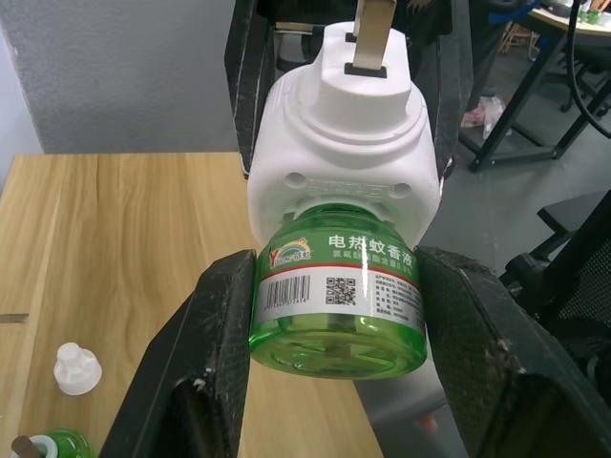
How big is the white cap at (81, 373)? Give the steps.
Actual size ~ 3.0 cm
Edge pixels: (57, 361), (97, 382)
Apparent size = sqrt((97 - 57)**2 + (382 - 361)**2) = 45 px
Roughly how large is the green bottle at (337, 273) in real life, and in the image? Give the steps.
Actual size ~ 4.4 cm
Edge pixels: (337, 204), (337, 378)
Apparent size = 378 - 204 = 174 px
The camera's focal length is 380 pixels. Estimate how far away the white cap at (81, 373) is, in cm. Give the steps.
Distance from the camera = focal length * actual size / apparent size = 380 * 3.0 / 45 = 25.3 cm
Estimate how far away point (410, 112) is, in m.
0.085
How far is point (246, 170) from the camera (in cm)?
10.9
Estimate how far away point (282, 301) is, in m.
0.079
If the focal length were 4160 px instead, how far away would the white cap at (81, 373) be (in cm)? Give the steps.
Distance from the camera = focal length * actual size / apparent size = 4160 * 3.0 / 45 = 277.3 cm
